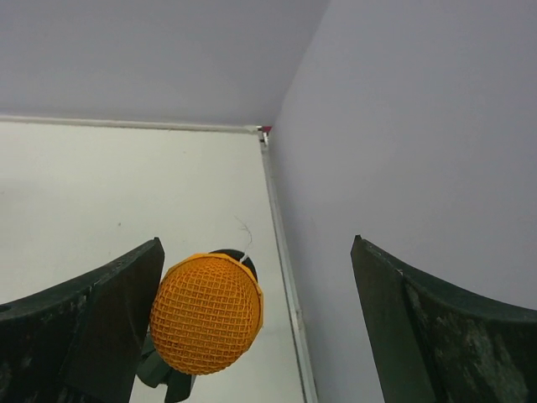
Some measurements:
Left or right of the gripper: the microphone near x=207, y=314?
left
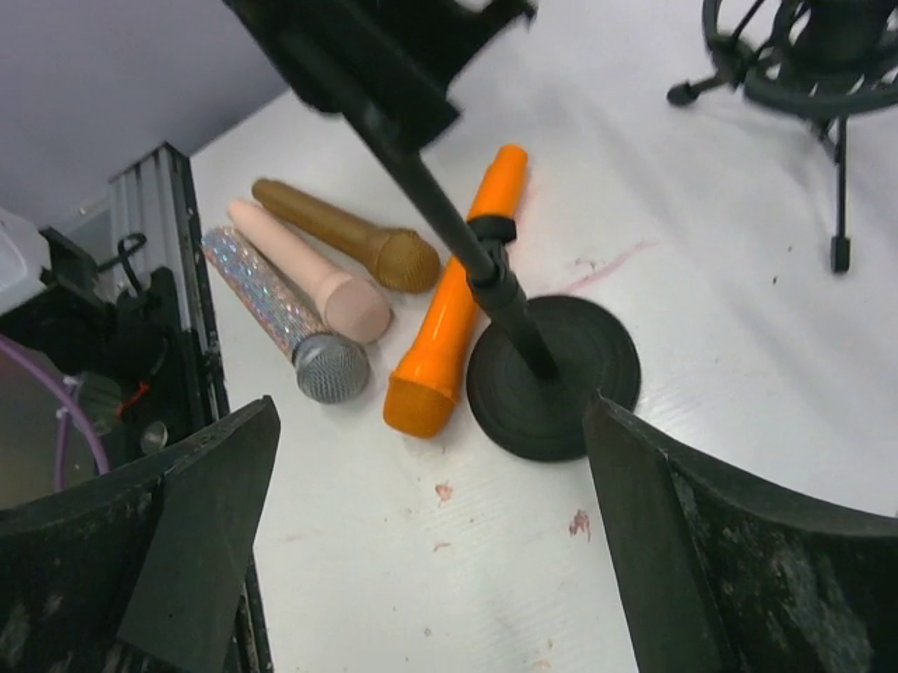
Left or right of the gripper: the stand near x=578, y=369?
right
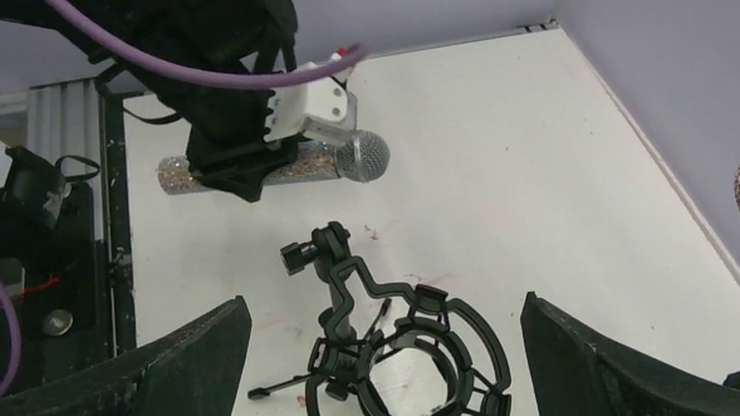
Left or right of the gripper: the microphone near x=290, y=166?
left
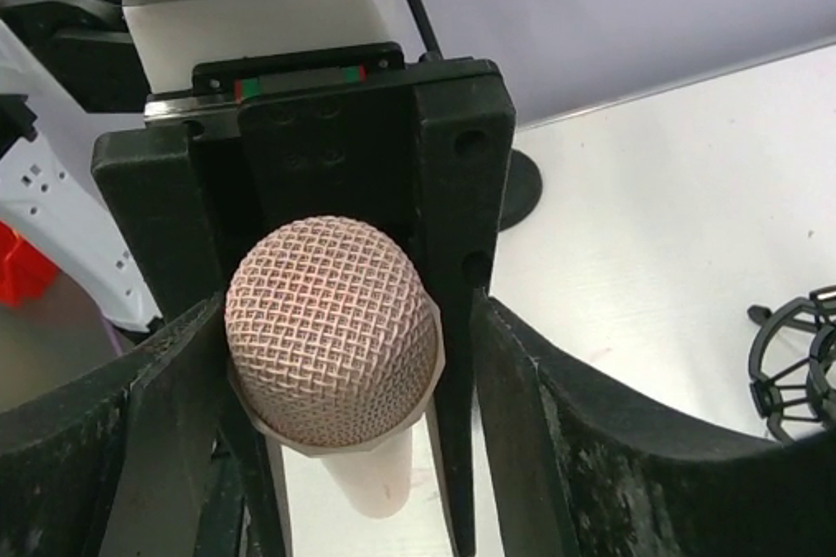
Left or right of the gripper: the black shock-mount clip near x=828, y=355?
right
